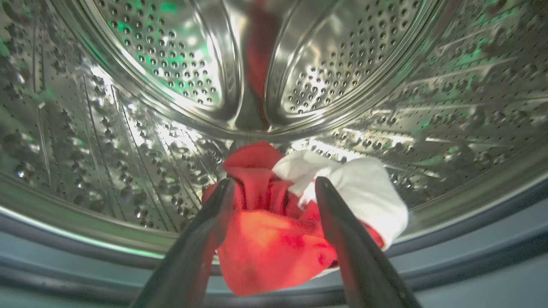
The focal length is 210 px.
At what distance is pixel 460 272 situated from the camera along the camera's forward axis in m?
0.196

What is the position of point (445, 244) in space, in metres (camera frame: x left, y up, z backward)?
(-0.176, -0.098, -0.208)

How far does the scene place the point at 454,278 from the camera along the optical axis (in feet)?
0.649

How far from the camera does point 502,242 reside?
0.174 metres

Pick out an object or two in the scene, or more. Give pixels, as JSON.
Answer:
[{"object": "clothes", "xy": [269, 248]}]

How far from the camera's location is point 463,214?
199mm

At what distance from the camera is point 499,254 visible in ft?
0.576

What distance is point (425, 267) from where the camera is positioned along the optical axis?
21.3 centimetres

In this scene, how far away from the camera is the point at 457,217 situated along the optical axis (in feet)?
0.666

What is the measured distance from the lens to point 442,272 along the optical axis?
207mm
